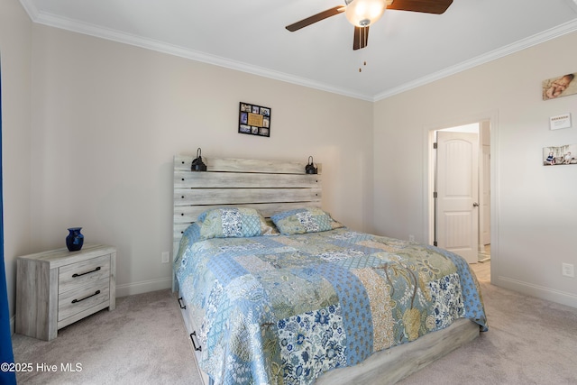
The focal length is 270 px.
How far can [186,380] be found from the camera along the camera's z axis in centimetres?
152

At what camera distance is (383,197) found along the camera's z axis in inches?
167

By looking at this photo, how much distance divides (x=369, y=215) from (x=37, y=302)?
3962 mm

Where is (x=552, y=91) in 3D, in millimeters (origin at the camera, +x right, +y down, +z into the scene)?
(2552, -977, 2568)

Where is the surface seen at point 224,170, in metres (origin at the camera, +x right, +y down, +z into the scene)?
(-0.71, -0.24, 2.98)

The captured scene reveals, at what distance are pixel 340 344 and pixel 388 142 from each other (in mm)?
3503

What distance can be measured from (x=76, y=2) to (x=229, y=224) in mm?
2214

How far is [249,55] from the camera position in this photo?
9.82 ft

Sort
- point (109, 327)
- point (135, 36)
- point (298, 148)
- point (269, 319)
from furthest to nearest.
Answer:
point (298, 148)
point (135, 36)
point (109, 327)
point (269, 319)

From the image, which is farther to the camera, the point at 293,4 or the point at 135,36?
the point at 135,36

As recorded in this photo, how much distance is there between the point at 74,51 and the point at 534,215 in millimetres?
4723

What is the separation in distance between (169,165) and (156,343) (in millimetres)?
1695

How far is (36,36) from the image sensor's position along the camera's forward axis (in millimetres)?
2283

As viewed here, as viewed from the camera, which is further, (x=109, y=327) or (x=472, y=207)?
(x=472, y=207)

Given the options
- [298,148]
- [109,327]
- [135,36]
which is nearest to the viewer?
[109,327]

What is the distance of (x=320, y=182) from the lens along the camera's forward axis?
362 cm

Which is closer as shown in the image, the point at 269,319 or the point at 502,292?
the point at 269,319

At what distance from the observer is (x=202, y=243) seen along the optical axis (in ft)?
7.23

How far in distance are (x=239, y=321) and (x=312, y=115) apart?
3.14 meters

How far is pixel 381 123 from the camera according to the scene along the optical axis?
427 centimetres

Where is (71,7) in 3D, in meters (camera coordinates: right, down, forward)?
(-1.81, -1.55, 2.22)

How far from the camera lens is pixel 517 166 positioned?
9.21ft

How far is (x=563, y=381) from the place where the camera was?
5.03ft
